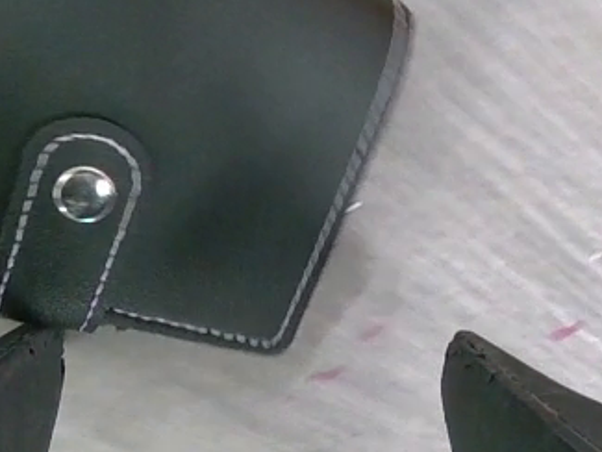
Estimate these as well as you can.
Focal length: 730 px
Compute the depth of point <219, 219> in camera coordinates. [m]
0.145 m
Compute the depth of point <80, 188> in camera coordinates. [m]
0.130 m
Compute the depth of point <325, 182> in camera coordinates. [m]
0.153 m
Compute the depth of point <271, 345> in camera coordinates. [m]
0.162 m
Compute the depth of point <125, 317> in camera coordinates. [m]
0.145 m
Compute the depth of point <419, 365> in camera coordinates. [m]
0.189 m
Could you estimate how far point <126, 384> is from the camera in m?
0.160 m
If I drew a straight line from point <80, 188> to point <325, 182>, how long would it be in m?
0.050 m
